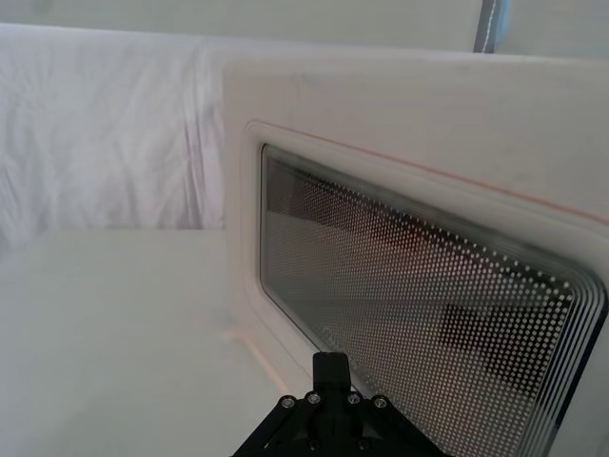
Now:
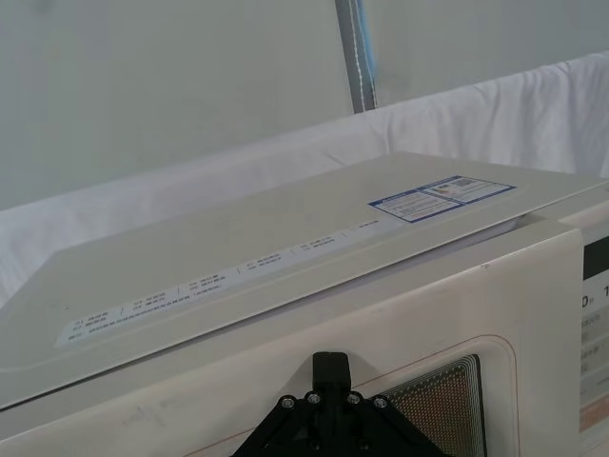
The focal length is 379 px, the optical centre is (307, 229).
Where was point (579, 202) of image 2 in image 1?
out of view
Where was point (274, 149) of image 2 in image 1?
[410, 56]
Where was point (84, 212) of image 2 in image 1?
[264, 54]
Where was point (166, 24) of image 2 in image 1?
out of view
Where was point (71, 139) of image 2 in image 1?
[246, 16]
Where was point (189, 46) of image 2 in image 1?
out of view
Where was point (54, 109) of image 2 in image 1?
out of view
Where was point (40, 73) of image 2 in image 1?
out of view
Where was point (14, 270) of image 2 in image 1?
[207, 79]
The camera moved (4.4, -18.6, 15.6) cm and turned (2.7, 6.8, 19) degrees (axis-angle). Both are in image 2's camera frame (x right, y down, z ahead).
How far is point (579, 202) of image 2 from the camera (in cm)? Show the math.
Match in image 1: out of view, so can't triangulate
Depth: about 23.4 cm
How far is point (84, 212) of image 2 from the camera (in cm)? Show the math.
Match in image 1: (264, 54)
Lens distortion: small
Corrected for the turn = (264, 54) rotated by (-2.7, -6.8, -19) degrees = (167, 101)
Disparity in y = 101 - 212 = -111 px
Pixels from centre = 101 - 229 = -128 px
Depth = (focal length * move down - pixels from centre * move ahead) / disparity = (379 * (-18.6) - (-128) * 15.6) / (-111) = (-7049.4 - (-1996.8)) / (-111) = -5052.6 / (-111) = 45.5 cm
